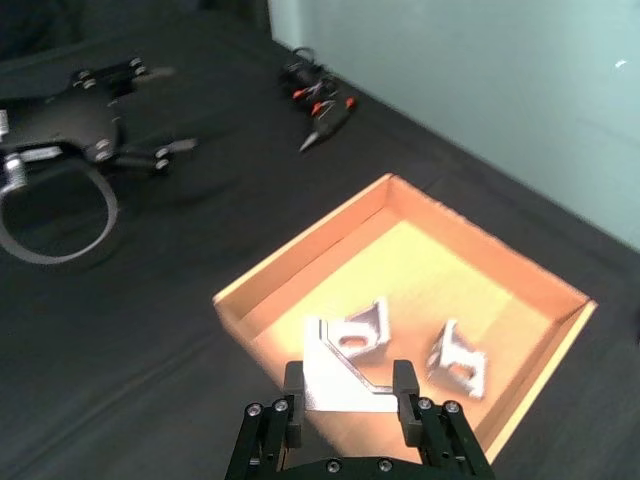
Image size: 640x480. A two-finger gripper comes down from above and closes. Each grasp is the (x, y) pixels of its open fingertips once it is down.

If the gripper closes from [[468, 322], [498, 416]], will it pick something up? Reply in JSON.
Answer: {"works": false, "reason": "slips"}

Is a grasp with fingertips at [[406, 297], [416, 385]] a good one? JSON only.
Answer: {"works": false, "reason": "slips"}

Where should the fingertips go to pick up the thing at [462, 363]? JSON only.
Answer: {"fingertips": [[424, 406], [475, 329]]}

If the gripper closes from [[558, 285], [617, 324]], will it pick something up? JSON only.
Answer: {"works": false, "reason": "misses"}

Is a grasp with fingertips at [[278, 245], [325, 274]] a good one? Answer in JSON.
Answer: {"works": true}

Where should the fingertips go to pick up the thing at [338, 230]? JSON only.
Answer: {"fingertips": [[312, 222], [354, 252]]}

